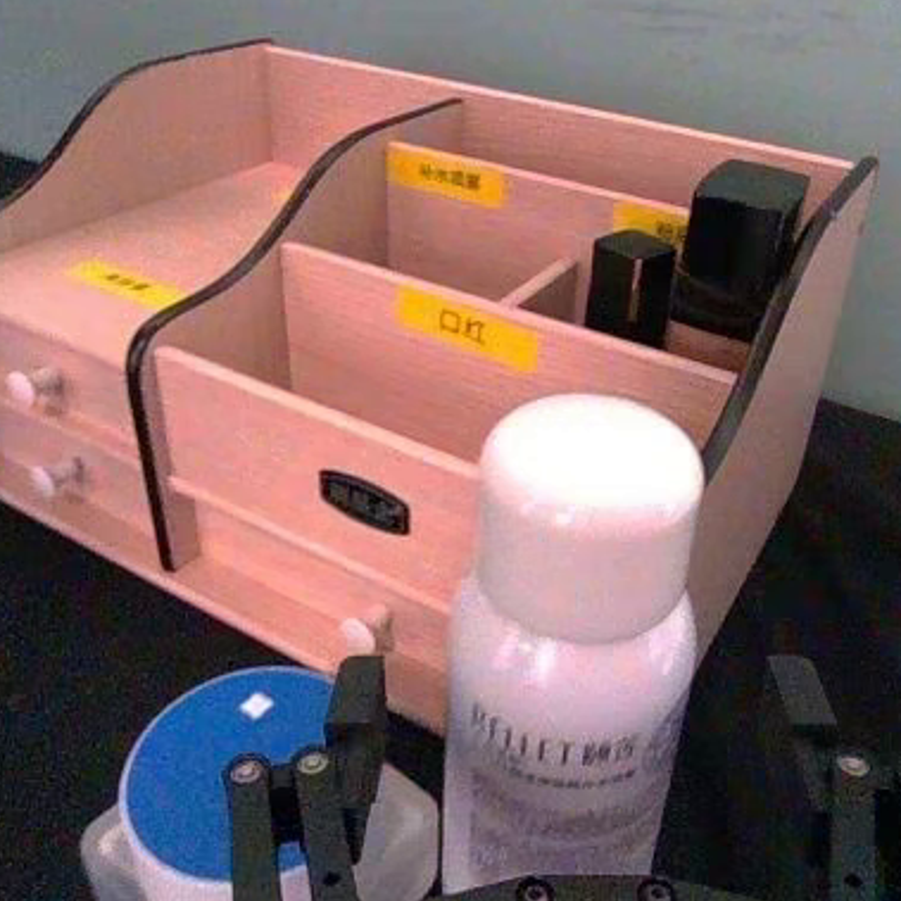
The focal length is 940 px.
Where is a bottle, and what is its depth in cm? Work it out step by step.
Position in the image: (571, 638)
Opposite edges: (449, 641), (694, 651)
Apparent size = √((694 - 449)² + (651 - 641)²) = 245 px
True size ≈ 4.1 cm
Distance from the camera = focal length · true size / apparent size = 940 · 4.1 / 245 = 15.7 cm
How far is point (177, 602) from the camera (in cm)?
31.4
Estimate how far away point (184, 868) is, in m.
0.18
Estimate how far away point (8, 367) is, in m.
0.32
